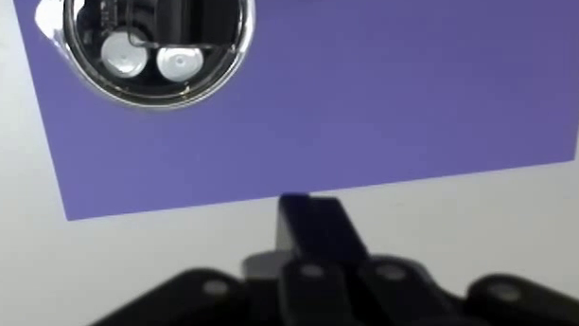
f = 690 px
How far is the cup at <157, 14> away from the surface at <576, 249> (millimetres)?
355 mm.

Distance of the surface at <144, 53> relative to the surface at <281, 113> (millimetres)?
139 mm.

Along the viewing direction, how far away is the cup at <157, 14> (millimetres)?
297 mm.

